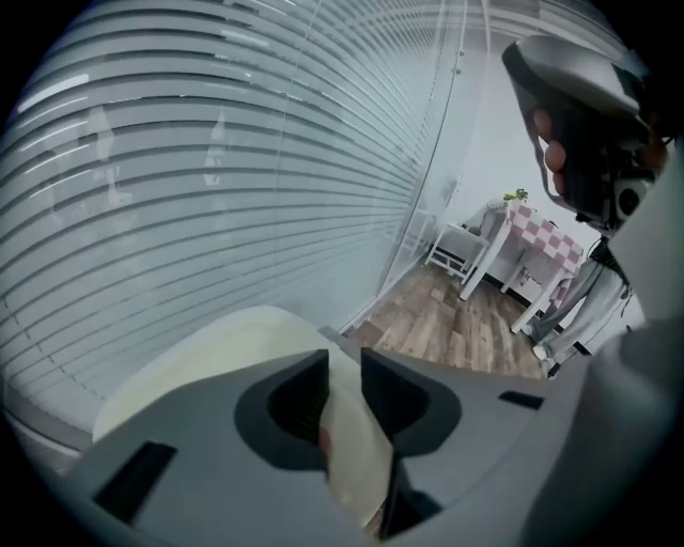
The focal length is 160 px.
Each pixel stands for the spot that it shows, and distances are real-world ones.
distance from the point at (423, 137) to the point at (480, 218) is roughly 112 cm
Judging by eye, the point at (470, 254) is 119 cm from the camera.
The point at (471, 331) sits 67 cm from the camera.
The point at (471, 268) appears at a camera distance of 107 cm.
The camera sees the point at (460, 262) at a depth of 129 cm.
